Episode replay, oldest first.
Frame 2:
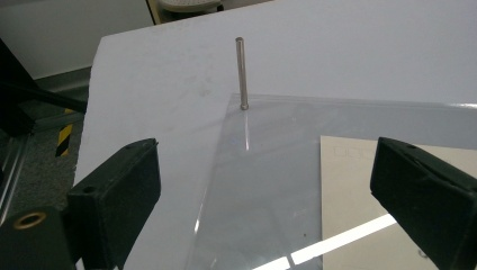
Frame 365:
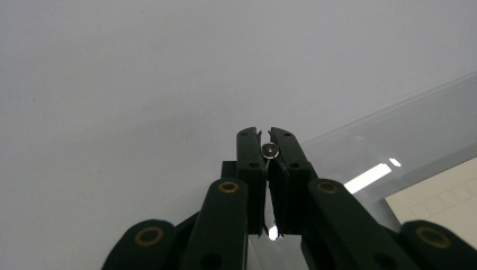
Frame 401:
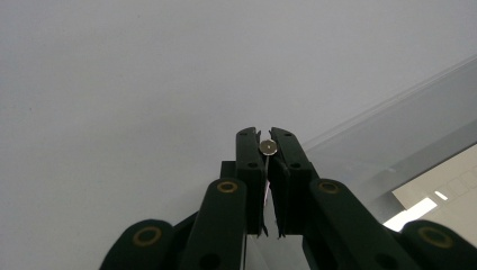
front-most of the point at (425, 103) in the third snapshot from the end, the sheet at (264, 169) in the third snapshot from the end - the sheet at (264, 169) in the third snapshot from the end
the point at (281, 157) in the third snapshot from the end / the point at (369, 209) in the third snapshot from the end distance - 2.7 inches
